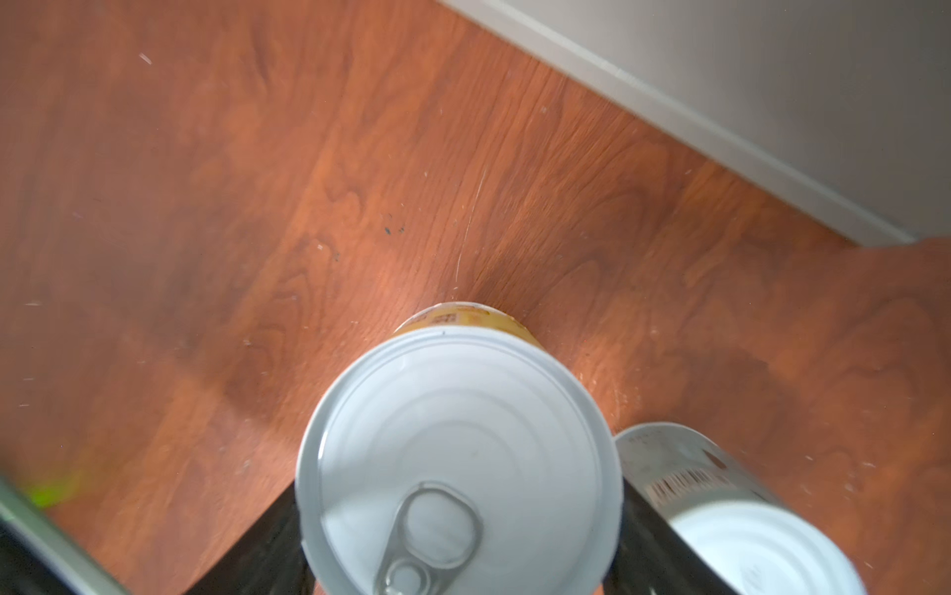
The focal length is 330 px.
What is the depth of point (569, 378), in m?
0.08
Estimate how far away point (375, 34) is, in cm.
18.9
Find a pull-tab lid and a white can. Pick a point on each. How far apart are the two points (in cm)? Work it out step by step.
Pull-tab lid: pixel (460, 467), depth ≈ 7.8 cm
White can: pixel (767, 552), depth ≈ 11.3 cm
Difference in the image plane ≈ 11.3 cm
Depth difference = 11.3 - 7.8 = 3.5 cm
Distance = sqrt(difference in the image plane^2 + depth difference^2) = sqrt(11.3^2 + 3.5^2) = 11.8 cm
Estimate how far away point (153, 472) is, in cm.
22.5
